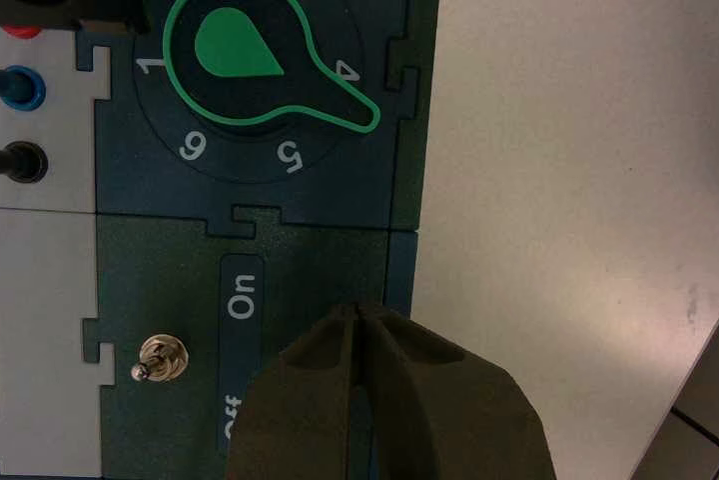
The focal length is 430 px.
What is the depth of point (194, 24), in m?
0.117
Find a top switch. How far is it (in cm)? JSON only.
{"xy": [163, 361], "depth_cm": 14.8}
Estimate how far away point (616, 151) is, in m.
0.235
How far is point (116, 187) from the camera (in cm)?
14.3
